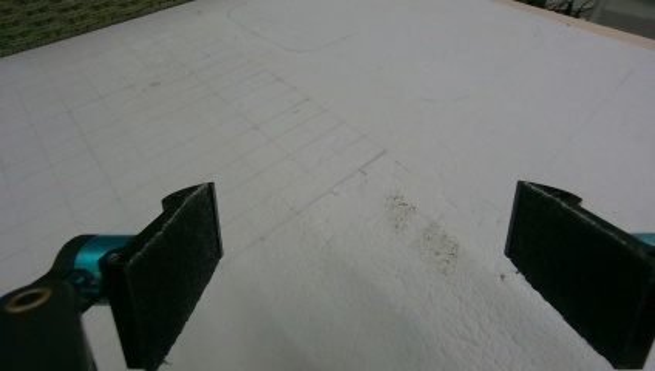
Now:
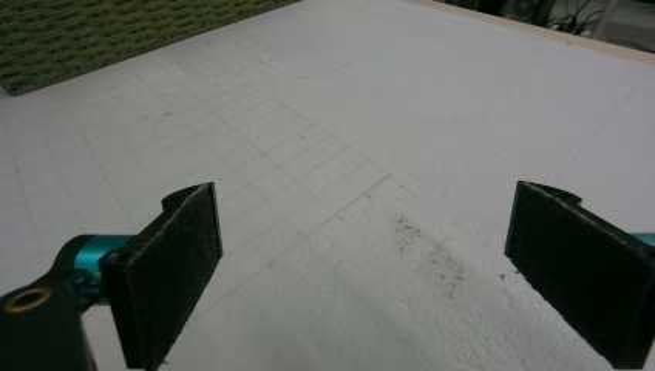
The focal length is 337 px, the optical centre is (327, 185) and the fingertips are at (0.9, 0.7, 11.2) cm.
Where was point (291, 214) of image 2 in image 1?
[284, 188]
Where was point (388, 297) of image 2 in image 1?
[382, 272]
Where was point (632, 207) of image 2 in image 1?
[629, 192]
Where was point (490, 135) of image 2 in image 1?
[487, 114]
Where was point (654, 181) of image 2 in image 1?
[649, 165]
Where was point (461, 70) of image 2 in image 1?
[459, 48]
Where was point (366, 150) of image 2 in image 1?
[362, 126]
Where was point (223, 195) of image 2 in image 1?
[214, 168]
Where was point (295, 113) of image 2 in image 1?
[289, 87]
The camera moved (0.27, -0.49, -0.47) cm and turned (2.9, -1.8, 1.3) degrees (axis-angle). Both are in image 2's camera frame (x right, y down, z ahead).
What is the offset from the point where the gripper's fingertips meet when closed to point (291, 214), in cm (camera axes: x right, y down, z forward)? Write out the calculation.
Same point in image 1: (284, 188)
Lens distortion: small
Corrected for the turn = (284, 188) rotated by (-2.9, 1.8, -1.3) degrees = (295, 206)
Shift in y = 206 - 214 = -8 px, too small to triangulate
Estimated depth ≈ 20.0 cm
Right of the camera = (x - centre x) * depth / focal length = (291 - 327) * 20.0 / 337 = -2.1 cm
Down from the camera = (y - centre y) * depth / focal length = (214 - 185) * 20.0 / 337 = 1.7 cm
From the fingertips = (right, down, depth) - fingertips = (-2.1, 1.7, 20.0) - (0.9, 0.7, 11.2) = (-3.0, 1.0, 8.8) cm
Between the fingers? no
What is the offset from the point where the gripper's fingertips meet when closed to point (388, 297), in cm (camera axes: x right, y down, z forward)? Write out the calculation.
Same point in image 1: (382, 272)
Lens distortion: small
Corrected for the turn = (382, 272) rotated by (-2.9, 1.8, -1.3) degrees = (396, 290)
Shift in x = 396 - 388 = 8 px, too small to triangulate
Estimated depth ≈ 16.0 cm
Right of the camera = (x - centre x) * depth / focal length = (388 - 327) * 16.0 / 337 = 2.9 cm
Down from the camera = (y - centre y) * depth / focal length = (297 - 185) * 16.0 / 337 = 5.3 cm
From the fingertips = (right, down, depth) - fingertips = (2.9, 5.3, 16.0) - (0.9, 0.7, 11.2) = (2.0, 4.6, 4.8) cm
Between the fingers? no
